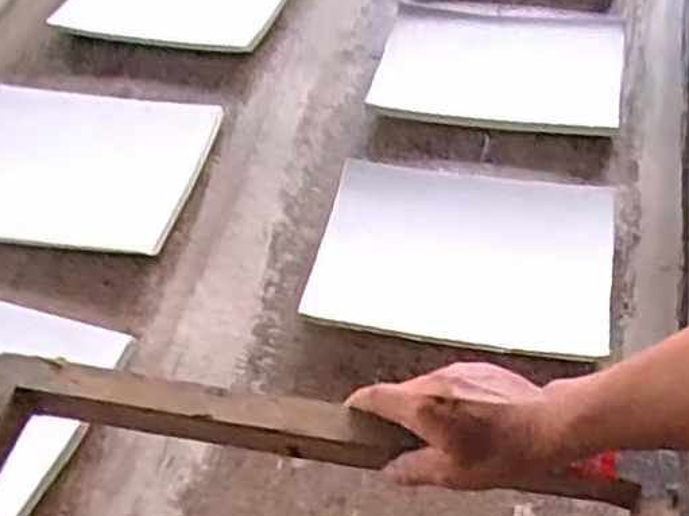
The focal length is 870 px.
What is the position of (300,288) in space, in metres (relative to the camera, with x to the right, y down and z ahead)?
(-0.038, 0.028, 0.795)

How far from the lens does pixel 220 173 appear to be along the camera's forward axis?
2.962 feet

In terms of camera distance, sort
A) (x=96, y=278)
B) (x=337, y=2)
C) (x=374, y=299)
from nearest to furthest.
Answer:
(x=374, y=299)
(x=96, y=278)
(x=337, y=2)

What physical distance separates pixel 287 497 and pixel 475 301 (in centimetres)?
22.1

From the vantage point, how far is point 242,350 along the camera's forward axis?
2.516 ft

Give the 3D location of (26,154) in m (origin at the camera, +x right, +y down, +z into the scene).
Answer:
(-0.317, -0.105, 0.929)

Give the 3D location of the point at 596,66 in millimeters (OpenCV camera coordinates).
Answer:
(298, -227, 998)

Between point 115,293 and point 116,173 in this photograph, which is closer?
point 115,293

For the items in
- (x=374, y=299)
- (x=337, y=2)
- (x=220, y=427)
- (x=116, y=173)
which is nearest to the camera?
(x=220, y=427)

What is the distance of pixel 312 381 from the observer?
0.74 metres

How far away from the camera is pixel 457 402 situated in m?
0.56

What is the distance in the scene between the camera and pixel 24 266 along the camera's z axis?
2.775 feet

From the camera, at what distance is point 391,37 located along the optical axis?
1033mm

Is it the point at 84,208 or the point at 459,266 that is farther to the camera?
the point at 84,208

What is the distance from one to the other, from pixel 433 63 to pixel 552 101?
0.516ft

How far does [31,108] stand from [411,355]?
1.633 feet

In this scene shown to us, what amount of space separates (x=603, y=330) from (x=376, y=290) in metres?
0.20

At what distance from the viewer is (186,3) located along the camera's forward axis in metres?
1.08

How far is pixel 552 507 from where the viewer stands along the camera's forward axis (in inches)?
25.09

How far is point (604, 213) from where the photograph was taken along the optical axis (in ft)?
2.57

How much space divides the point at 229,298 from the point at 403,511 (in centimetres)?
26.0

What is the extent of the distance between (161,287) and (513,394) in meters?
0.37
